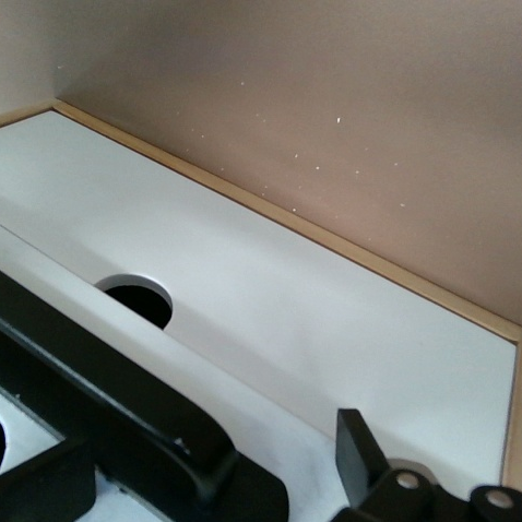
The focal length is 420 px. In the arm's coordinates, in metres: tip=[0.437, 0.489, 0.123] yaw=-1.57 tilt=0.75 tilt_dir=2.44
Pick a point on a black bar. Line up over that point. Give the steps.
Black bar: pixel (56, 360)
Going straight down, the gripper lands at: (331, 254)
Error right in the image ~ -0.034 m
Error up in the image ~ 0.047 m (measured in the arm's xy plane; from this camera angle, the point appears below the landing spot)
Image right, in the arm's axes = (cos(yaw), sin(yaw)) = (cos(-1.57), sin(-1.57)) = (0.001, -1.000)
Image up, in the arm's axes = (-sin(yaw), cos(yaw)) = (1.000, 0.001)
Move = error right * image right + error up * image up = -0.034 * (0.001, -1.000) + 0.047 * (1.000, 0.001) = (0.047, 0.034) m
Goal = tip + move = (0.437, 0.489) + (0.047, 0.034) = (0.484, 0.523) m
Distance to move = sqrt(0.047**2 + 0.034**2) = 0.058 m
Already lined up (within 0.02 m)? 0.058 >= 0.02, so no
